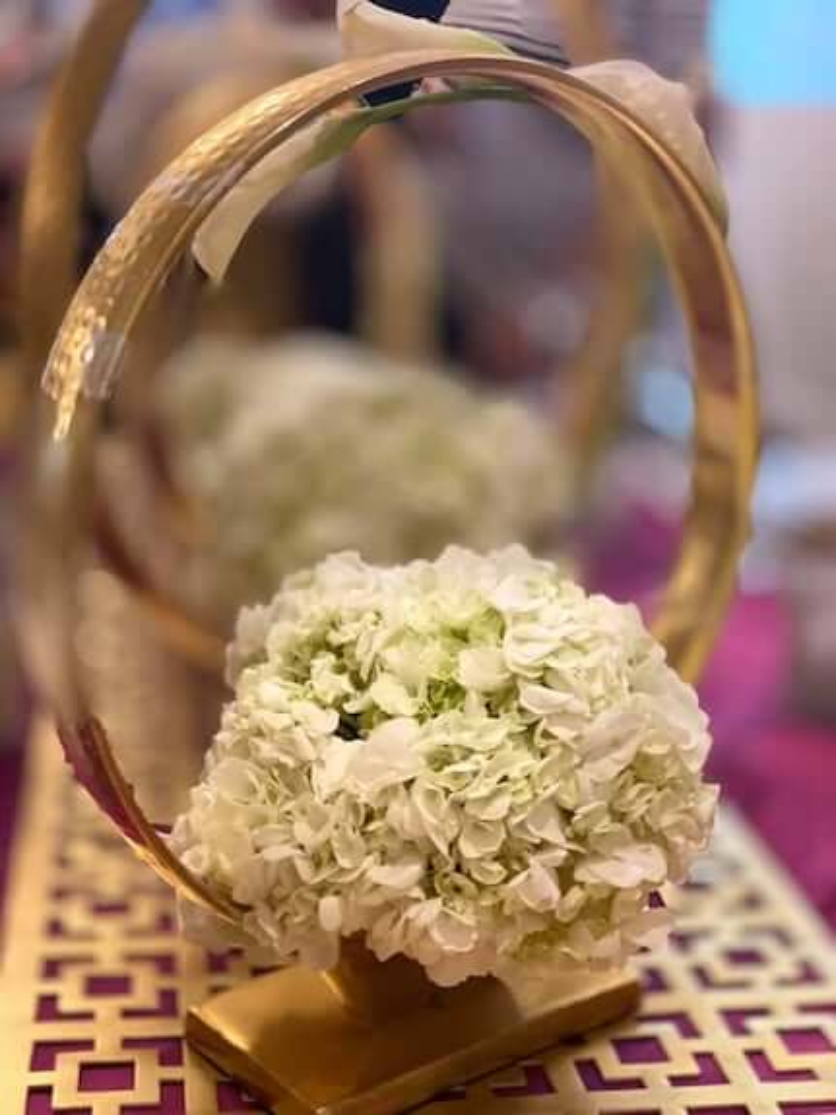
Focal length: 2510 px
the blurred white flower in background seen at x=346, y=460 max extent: 25.9 centimeters
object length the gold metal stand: 19.5 centimeters
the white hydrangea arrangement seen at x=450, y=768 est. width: 20.8 centimeters
